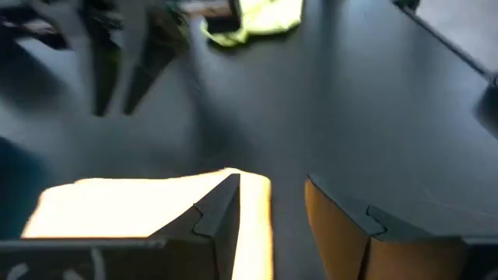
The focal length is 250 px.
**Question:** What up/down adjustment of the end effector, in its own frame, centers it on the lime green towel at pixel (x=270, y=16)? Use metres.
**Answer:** up 0.10 meters

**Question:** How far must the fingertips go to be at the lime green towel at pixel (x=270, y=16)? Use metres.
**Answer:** approximately 0.31 meters

